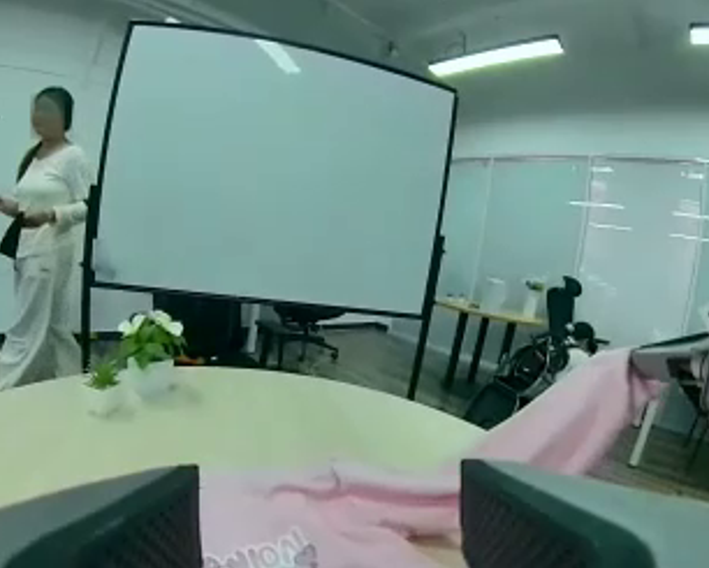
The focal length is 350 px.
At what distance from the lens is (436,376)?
3207 millimetres

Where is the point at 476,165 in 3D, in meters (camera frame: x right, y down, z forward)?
(1.451, -1.407, 3.980)

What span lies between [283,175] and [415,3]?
134.22 inches

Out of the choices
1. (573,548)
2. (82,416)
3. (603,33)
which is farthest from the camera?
(603,33)

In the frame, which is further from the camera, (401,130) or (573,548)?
(401,130)

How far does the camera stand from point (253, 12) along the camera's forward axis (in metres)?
2.737

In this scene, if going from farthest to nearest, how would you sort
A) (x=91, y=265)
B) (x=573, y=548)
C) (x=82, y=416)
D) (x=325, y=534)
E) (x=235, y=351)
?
(x=235, y=351) → (x=91, y=265) → (x=82, y=416) → (x=325, y=534) → (x=573, y=548)

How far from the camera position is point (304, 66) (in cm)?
106.4

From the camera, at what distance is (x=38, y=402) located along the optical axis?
0.419 metres

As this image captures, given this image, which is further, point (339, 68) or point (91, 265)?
point (339, 68)

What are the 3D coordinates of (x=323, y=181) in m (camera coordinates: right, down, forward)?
(-0.103, -0.343, 1.148)

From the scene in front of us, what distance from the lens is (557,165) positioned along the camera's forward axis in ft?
10.810

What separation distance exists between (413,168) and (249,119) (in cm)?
59.4

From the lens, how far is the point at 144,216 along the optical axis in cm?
99.1

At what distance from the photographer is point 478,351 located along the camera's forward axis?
317.3 centimetres

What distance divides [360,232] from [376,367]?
2.238 metres

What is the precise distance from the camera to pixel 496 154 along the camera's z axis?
3777 millimetres

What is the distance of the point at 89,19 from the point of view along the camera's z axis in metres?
1.987

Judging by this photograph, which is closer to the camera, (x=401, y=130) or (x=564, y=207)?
(x=401, y=130)

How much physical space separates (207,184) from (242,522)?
991 mm

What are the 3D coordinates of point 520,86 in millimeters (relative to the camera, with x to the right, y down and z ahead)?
(1912, -2258, 3560)

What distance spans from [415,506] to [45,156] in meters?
2.023

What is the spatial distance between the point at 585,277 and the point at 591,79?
2.041 meters
